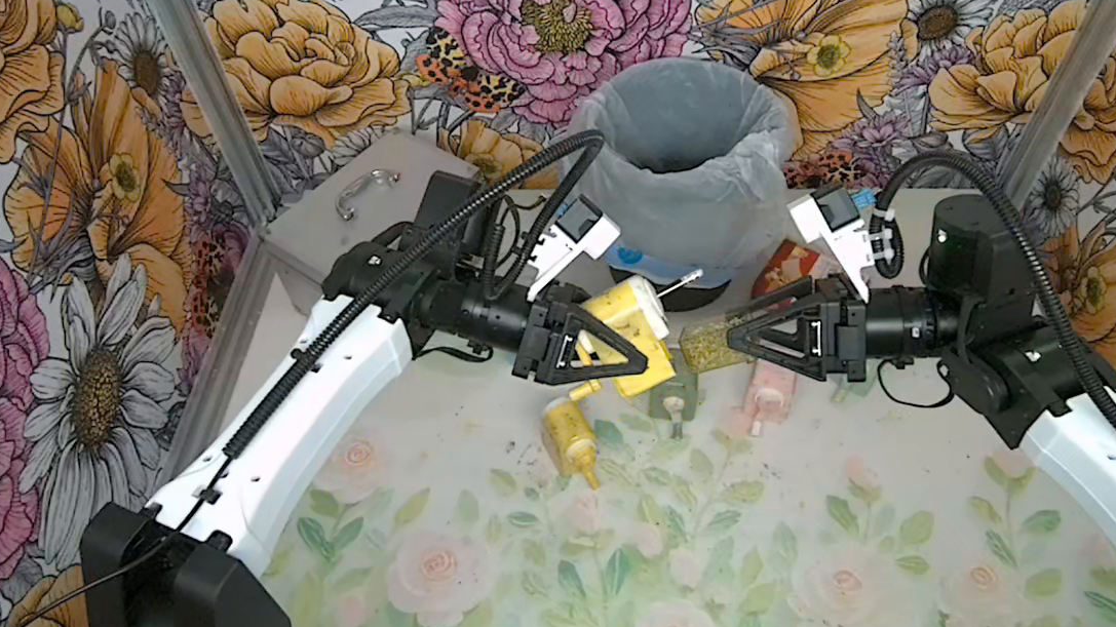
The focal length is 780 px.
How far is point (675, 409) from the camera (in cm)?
94.3
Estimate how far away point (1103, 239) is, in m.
1.054
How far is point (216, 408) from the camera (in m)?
1.020
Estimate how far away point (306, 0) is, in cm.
101.1
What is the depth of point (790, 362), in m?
0.604
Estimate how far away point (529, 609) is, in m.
0.842
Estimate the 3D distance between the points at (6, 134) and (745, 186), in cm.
73.7
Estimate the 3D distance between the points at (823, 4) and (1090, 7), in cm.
35.0
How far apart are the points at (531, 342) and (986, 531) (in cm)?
62.6
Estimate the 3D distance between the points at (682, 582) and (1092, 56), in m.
0.872
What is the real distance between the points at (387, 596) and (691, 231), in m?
0.537
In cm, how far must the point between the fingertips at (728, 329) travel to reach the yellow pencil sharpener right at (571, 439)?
31.3
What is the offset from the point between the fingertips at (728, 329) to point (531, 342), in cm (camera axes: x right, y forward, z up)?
-15.9, -3.6, -0.7
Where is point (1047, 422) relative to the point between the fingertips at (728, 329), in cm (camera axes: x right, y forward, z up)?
18.7, -13.6, -4.9
